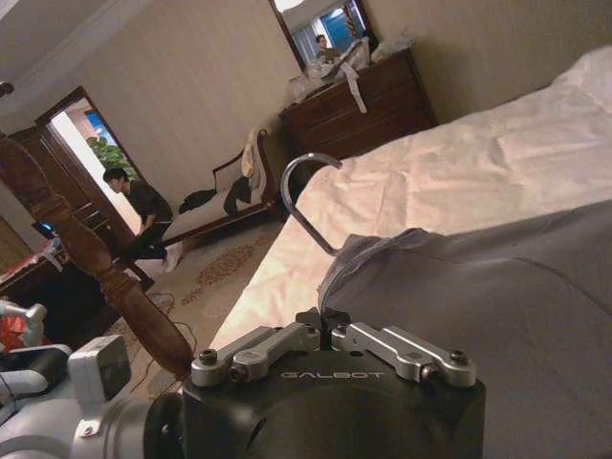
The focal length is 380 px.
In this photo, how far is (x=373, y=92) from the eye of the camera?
9.786 feet

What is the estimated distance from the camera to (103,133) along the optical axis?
4.611m

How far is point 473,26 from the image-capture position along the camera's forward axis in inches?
118.78

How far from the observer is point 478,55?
311.1cm

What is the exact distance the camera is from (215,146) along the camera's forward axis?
418.2 centimetres

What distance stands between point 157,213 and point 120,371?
395.3 centimetres

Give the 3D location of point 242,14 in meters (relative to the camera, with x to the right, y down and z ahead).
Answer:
(-0.546, -2.008, 3.424)

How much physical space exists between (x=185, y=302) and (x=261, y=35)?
2.515 meters

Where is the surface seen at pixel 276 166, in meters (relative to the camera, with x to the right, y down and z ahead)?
(-0.225, -0.593, 3.393)

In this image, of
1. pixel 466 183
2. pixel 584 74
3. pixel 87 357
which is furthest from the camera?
pixel 584 74

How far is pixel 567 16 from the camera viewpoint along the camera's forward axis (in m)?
2.841

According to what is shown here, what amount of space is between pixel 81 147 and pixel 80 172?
0.351m

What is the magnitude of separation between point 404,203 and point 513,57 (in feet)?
9.104

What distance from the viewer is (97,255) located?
92.2 centimetres

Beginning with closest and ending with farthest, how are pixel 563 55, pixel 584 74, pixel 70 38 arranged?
pixel 584 74, pixel 563 55, pixel 70 38

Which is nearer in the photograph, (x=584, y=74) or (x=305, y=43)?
(x=584, y=74)

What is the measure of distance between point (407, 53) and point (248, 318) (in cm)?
259.3

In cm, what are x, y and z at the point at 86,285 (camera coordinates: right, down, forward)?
(-214.6, 53.0, 370.7)

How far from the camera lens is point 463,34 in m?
3.066

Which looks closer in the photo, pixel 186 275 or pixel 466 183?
pixel 466 183

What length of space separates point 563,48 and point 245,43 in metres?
2.706

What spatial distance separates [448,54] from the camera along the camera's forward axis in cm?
316.6

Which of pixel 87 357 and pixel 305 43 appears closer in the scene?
pixel 87 357
